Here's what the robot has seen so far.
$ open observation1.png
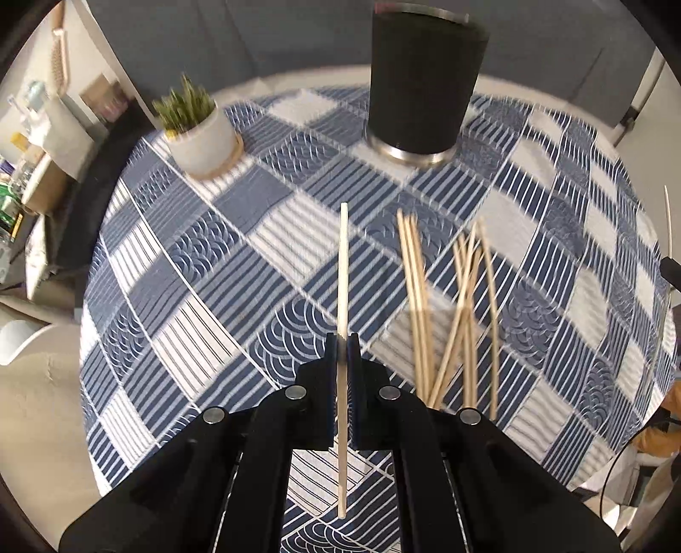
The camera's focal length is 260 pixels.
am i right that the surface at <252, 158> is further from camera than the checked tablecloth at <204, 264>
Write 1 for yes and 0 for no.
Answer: 1
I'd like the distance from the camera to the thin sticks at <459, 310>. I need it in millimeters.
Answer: 205
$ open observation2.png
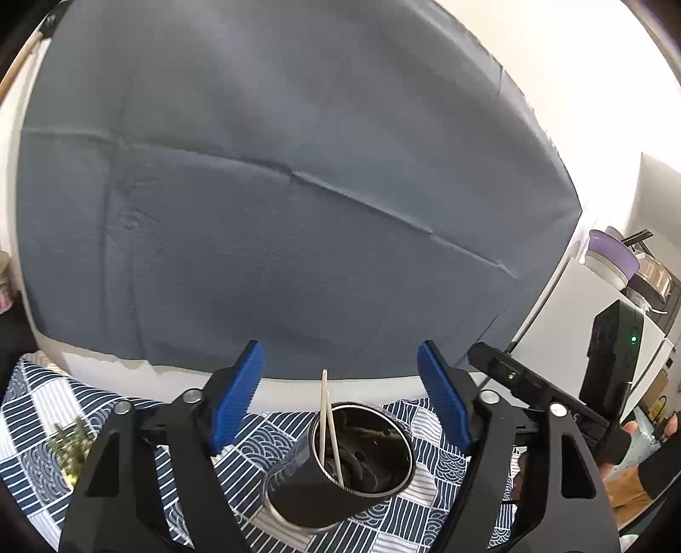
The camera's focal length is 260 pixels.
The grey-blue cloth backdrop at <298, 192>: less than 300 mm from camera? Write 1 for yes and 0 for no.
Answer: 1
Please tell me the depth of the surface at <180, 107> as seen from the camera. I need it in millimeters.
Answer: 174
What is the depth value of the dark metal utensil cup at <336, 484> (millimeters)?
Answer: 144
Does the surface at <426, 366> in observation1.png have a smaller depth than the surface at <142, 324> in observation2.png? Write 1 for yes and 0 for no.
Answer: 1
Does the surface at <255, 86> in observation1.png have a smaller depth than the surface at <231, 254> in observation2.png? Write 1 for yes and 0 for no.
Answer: 0
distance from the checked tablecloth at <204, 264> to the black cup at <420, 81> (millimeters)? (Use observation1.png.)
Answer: 276
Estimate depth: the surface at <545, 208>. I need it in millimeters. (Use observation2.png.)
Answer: 425
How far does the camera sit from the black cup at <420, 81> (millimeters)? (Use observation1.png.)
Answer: 193
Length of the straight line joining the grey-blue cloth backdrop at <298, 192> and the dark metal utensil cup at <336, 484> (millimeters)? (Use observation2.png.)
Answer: 268
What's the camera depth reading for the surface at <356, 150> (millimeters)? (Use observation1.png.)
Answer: 262
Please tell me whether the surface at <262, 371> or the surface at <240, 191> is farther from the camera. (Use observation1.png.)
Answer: surface at <240, 191>
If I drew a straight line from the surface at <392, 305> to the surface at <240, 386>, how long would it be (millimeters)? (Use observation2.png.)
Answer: 326
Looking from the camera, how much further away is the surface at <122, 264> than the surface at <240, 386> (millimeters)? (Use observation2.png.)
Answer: 132
